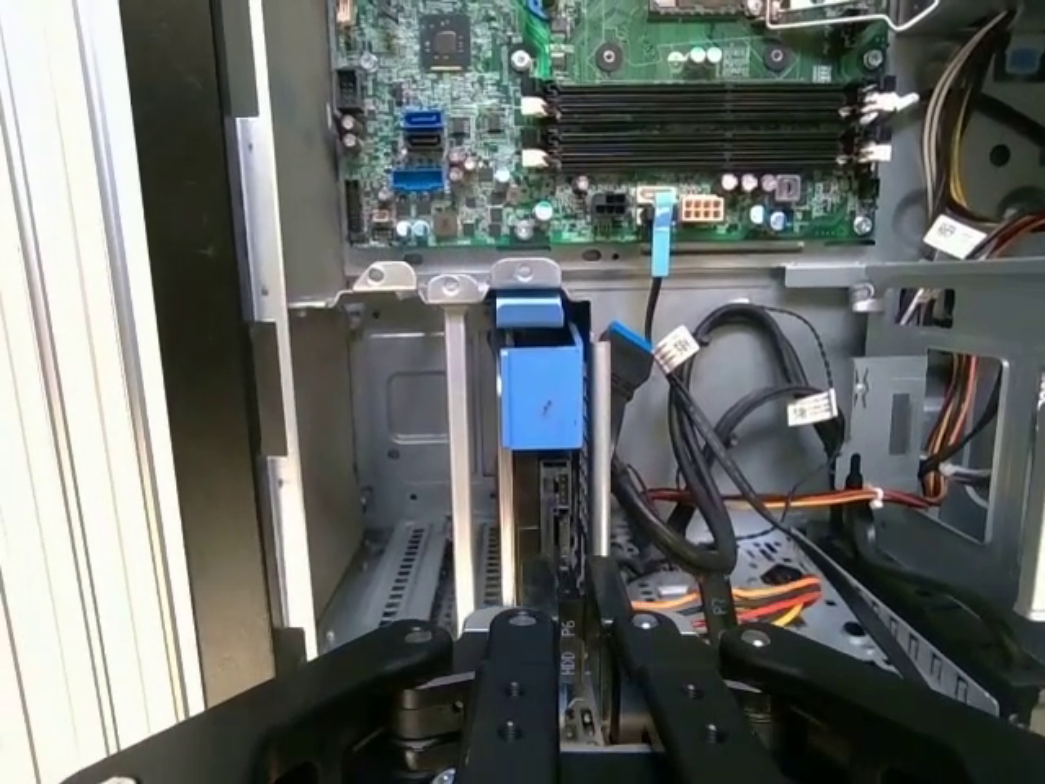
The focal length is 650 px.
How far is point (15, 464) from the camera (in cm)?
32.6
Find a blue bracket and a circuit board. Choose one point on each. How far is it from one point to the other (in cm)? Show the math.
Blue bracket: at (542, 376), depth ≈ 16.5 cm
Circuit board: at (436, 74), depth ≈ 28.3 cm
Gap in the image plane ≈ 14.4 cm
Depth gap = 28.3 - 16.5 = 11.8 cm
Total distance = √(gap in the image plane² + depth gap²) = √(14.4² + 11.8²) = 18.6 cm
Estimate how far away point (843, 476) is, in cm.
27.7
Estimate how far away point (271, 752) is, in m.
0.083
